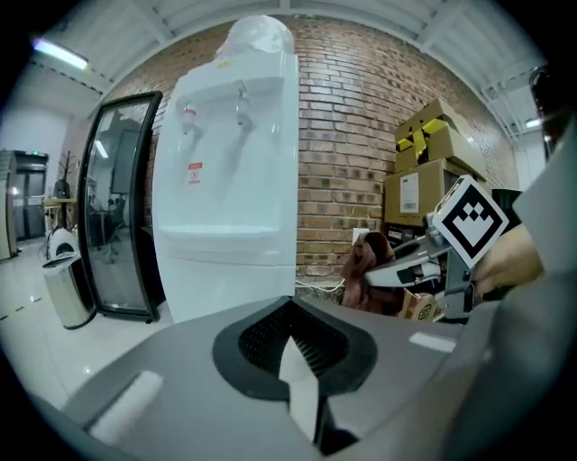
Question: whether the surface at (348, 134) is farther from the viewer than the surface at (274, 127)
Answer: Yes

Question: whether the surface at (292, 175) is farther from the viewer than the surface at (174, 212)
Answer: No

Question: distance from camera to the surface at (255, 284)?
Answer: 22.0 centimetres

